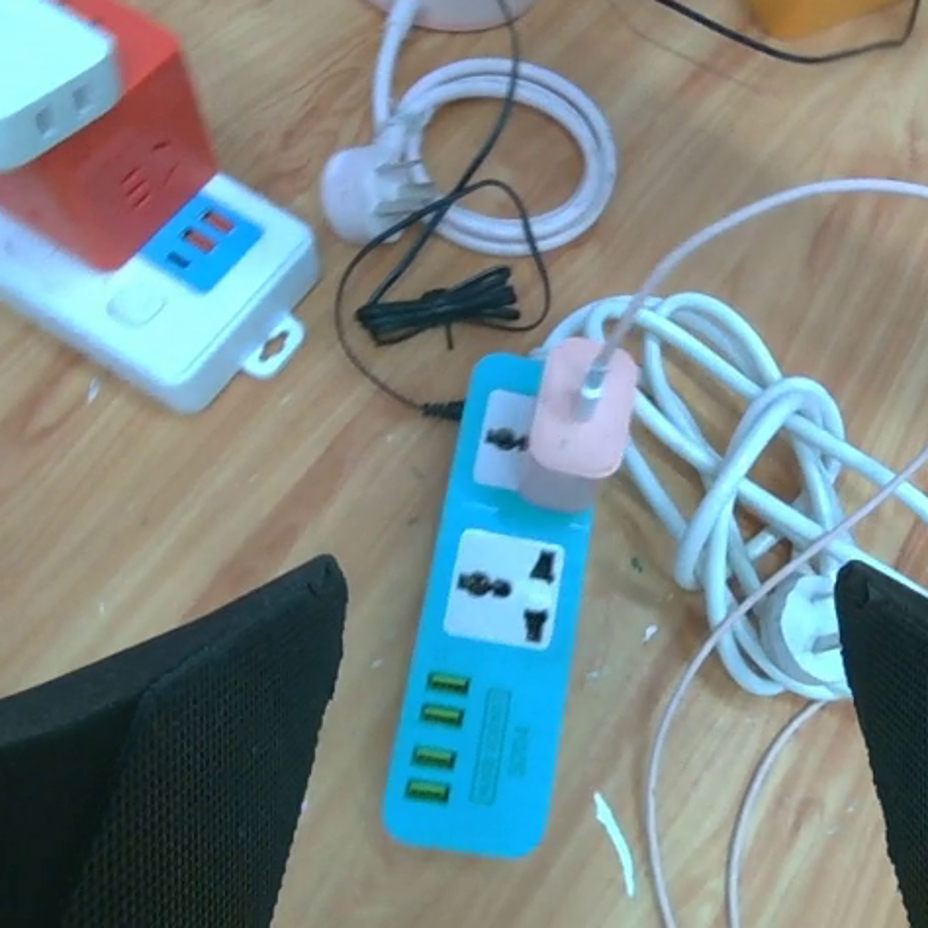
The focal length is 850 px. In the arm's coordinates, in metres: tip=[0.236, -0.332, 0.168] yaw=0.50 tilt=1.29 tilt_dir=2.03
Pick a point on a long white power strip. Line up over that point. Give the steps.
Long white power strip: pixel (173, 335)
Where the gripper would land: (522, 683)
Gap right in the image: about -0.124 m
Gap up in the image: about 0.107 m
Image right, in the arm's axes = (cos(yaw), sin(yaw)) = (cos(0.50), sin(0.50)) = (0.878, 0.479)
Image up, in the arm's axes = (-sin(yaw), cos(yaw)) = (-0.479, 0.878)
Move = gap right * image right + gap up * image up = -0.124 * (0.878, 0.479) + 0.107 * (-0.479, 0.878) = (-0.160, 0.035) m
New position = tip + move = (0.236, -0.332) + (-0.160, 0.035) = (0.076, -0.297) m
Distance to move = sqrt((-0.160)^2 + 0.035^2) = 0.164 m
Already lined up (within 0.02 m)? 0.164 >= 0.02, so no
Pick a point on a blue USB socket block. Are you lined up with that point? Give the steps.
Blue USB socket block: pixel (472, 762)
Where the gripper would land: (522, 683)
Gap right in the image: about -0.013 m
Gap up in the image: about -0.025 m
Image right, in the arm's axes = (cos(yaw), sin(yaw)) = (cos(0.50), sin(0.50)) = (0.878, 0.479)
Image up, in the arm's axes = (-sin(yaw), cos(yaw)) = (-0.479, 0.878)
Move = gap right * image right + gap up * image up = -0.013 * (0.878, 0.479) + (-0.025) * (-0.479, 0.878) = (0.001, -0.028) m
New position = tip + move = (0.236, -0.332) + (0.001, -0.028) = (0.237, -0.360) m
Distance to move = sqrt(0.001^2 + (-0.028)^2) = 0.028 m
Lined up (within 0.02 m)? 0.028 >= 0.02, so no
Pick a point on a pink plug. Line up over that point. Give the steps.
Pink plug: pixel (582, 417)
Where the gripper would land: (522, 683)
Gap right in the image: about 0.009 m
Gap up in the image: about 0.067 m
Image right, in the arm's axes = (cos(yaw), sin(yaw)) = (cos(0.50), sin(0.50)) = (0.878, 0.479)
Image up, in the arm's axes = (-sin(yaw), cos(yaw)) = (-0.479, 0.878)
Move = gap right * image right + gap up * image up = 0.009 * (0.878, 0.479) + 0.067 * (-0.479, 0.878) = (-0.024, 0.063) m
New position = tip + move = (0.236, -0.332) + (-0.024, 0.063) = (0.212, -0.269) m
Distance to move = sqrt((-0.024)^2 + 0.063^2) = 0.067 m
Already lined up (within 0.02 m)? 0.067 >= 0.02, so no
